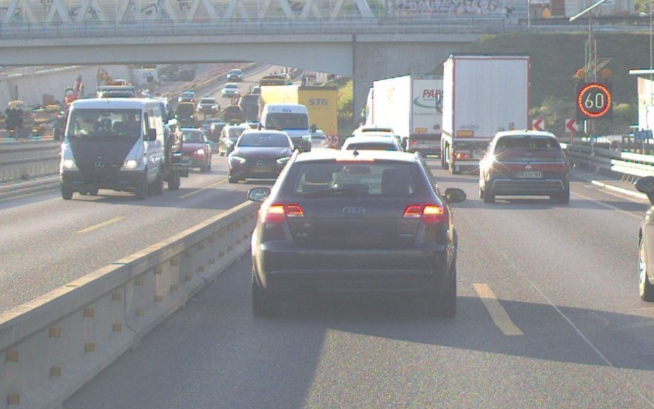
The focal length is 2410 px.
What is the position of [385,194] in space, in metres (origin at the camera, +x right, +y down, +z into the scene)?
(0.46, -0.08, 19.04)

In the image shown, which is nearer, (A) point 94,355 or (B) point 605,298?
(A) point 94,355

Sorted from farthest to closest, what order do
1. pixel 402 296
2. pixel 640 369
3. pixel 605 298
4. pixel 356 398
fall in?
pixel 605 298 > pixel 402 296 > pixel 640 369 > pixel 356 398

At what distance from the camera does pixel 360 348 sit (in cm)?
1734

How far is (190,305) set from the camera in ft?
64.9

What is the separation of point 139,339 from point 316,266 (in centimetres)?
283

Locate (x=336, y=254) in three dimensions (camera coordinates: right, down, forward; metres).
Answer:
(0.08, 0.39, 18.82)

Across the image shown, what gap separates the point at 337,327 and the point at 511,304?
308cm

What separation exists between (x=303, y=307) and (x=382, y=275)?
3.65 ft

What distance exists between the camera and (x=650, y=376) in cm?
1547

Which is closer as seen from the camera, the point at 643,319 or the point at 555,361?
the point at 555,361

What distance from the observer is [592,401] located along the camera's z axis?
45.9 feet

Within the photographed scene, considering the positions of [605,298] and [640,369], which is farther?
[605,298]

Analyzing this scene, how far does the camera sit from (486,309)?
21.2 metres

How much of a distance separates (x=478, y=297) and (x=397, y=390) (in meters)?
8.33

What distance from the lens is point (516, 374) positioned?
50.7ft

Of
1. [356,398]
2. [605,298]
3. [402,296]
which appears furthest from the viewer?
[605,298]

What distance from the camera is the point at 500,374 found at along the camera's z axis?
15.5 meters

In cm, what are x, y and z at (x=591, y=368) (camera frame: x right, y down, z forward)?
(173, 107, 1579)

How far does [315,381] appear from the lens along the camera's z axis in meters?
15.0

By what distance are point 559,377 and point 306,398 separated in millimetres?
2034

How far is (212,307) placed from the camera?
21291 millimetres

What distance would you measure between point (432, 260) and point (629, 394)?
184 inches
